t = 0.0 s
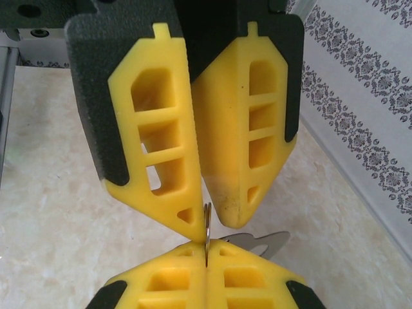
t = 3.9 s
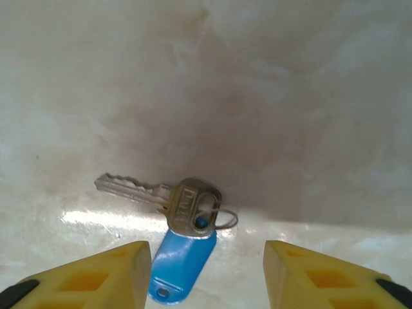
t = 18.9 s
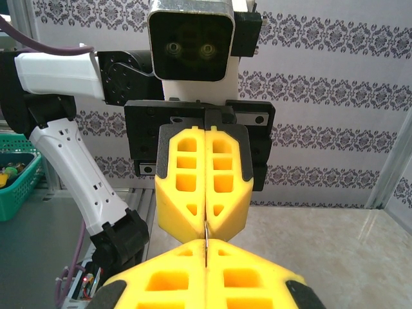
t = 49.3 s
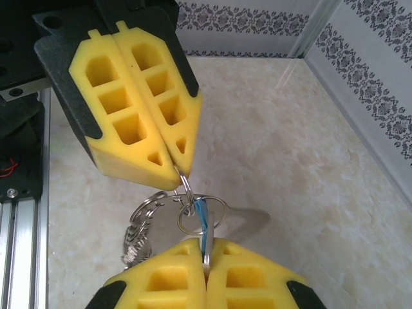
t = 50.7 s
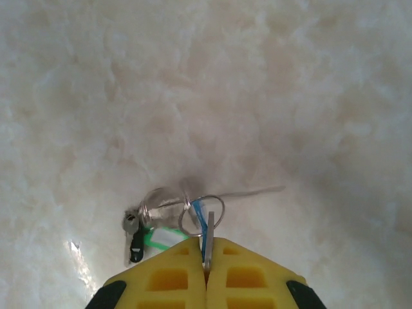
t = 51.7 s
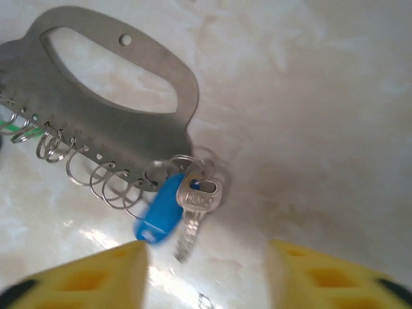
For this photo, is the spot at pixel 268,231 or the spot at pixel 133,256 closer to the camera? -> The spot at pixel 133,256
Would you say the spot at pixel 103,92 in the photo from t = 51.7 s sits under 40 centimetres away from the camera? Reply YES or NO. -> YES
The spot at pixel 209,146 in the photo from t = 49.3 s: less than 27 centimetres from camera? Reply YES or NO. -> NO
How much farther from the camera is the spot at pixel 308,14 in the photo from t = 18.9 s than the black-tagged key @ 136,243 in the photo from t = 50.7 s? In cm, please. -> 35.9 centimetres
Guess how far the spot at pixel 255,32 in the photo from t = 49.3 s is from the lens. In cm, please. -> 75.0 centimetres
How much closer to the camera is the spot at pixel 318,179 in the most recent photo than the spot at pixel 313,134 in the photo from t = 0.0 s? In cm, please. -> 58.5 centimetres
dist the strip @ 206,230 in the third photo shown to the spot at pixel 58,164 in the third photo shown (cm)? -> 37.2 centimetres
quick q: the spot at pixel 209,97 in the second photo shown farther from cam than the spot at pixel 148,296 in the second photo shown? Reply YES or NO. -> NO
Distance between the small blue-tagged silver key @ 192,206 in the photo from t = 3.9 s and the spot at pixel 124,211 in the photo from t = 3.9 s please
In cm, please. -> 3.1 centimetres
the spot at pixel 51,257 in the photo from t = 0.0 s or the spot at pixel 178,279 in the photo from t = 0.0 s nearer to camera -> The spot at pixel 178,279 in the photo from t = 0.0 s
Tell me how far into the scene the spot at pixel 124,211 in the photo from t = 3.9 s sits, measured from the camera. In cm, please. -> 11.1 centimetres
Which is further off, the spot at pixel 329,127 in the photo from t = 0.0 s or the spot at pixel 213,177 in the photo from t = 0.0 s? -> The spot at pixel 329,127 in the photo from t = 0.0 s
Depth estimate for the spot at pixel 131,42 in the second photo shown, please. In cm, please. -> 9.3 centimetres
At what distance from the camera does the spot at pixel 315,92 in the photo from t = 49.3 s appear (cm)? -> 72.1 centimetres
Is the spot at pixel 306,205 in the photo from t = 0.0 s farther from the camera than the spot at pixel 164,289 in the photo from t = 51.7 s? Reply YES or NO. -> YES
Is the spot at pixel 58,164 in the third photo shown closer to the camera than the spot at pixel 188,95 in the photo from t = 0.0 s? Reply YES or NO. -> NO
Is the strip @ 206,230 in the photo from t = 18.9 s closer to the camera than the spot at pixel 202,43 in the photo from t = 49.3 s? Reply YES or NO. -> YES
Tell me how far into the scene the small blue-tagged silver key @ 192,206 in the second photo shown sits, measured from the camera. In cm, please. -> 10.5 centimetres
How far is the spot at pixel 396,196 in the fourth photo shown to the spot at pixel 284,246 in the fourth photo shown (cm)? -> 33.0 centimetres
